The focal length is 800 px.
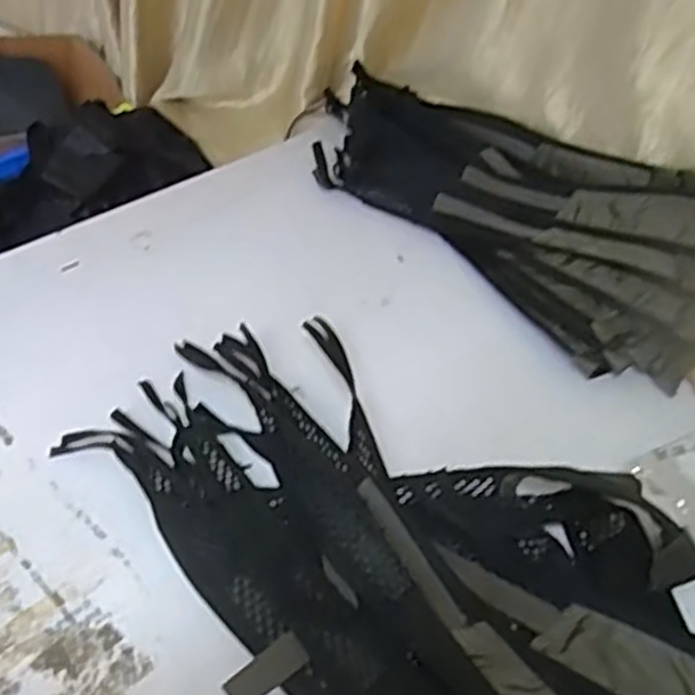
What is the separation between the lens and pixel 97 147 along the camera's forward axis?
117.3 cm

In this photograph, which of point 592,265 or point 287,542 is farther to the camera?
point 592,265

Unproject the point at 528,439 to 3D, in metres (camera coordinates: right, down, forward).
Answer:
(0.170, 0.087, 0.778)

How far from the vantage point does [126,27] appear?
4.474ft

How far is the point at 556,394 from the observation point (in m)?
0.805

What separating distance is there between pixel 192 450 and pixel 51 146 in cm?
70.0

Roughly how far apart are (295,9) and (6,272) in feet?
2.131

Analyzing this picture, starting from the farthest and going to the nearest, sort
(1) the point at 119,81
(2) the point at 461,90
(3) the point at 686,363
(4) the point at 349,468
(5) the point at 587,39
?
1. (1) the point at 119,81
2. (2) the point at 461,90
3. (5) the point at 587,39
4. (3) the point at 686,363
5. (4) the point at 349,468

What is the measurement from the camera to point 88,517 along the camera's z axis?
611mm

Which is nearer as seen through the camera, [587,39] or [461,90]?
[587,39]

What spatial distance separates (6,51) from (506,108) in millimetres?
977

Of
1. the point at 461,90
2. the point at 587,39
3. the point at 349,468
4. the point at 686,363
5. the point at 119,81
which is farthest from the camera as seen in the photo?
the point at 119,81

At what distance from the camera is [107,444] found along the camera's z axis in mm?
647

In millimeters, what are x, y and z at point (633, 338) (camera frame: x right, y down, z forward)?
(283, -10, 823)

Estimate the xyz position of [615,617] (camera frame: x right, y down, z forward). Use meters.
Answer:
(0.182, 0.185, 0.573)

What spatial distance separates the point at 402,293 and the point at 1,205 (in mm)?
621

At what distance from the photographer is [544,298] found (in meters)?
0.853

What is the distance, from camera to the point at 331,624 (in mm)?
549

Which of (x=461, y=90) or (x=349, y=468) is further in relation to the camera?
(x=461, y=90)

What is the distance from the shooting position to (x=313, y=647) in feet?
1.766

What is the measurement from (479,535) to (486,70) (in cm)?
63.6

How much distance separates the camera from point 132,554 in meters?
0.596

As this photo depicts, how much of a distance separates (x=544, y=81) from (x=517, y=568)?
62.9cm
